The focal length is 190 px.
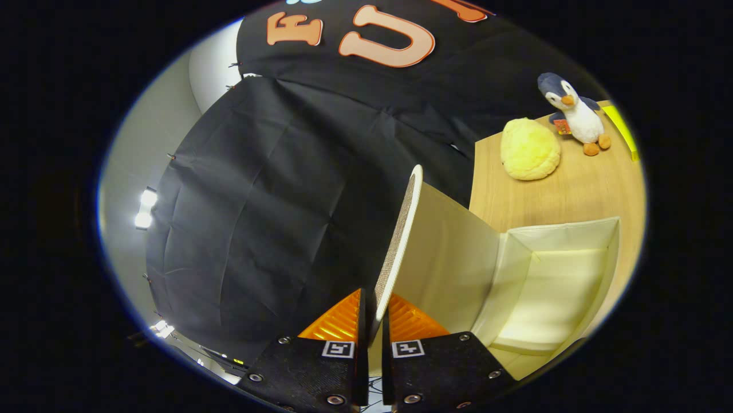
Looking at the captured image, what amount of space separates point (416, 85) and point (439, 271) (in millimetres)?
772

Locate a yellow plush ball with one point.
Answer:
(529,149)

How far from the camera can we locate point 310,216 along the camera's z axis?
2.451ft

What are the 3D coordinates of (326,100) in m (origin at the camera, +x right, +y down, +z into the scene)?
(-0.215, -0.614, 0.713)

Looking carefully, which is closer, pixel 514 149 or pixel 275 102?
pixel 514 149

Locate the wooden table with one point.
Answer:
[578,195]

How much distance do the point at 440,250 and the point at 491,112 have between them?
0.764 m

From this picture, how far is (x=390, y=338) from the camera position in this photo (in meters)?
0.076

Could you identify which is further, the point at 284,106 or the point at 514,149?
the point at 284,106

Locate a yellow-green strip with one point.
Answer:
[624,129]

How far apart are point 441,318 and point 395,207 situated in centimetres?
70.6

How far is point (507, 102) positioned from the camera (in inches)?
16.76

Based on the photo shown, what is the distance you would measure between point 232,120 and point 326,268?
38.17 inches

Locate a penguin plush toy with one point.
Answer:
(575, 115)

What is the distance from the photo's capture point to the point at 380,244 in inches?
32.73

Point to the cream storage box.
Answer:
(564, 287)

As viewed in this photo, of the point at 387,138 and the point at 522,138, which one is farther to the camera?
the point at 387,138

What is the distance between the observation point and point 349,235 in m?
0.791

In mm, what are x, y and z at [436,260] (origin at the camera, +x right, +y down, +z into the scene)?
(61, 50, 165)

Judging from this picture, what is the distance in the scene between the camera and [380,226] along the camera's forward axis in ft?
2.720

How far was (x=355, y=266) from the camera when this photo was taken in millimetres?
801

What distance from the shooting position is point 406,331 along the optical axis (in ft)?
0.268
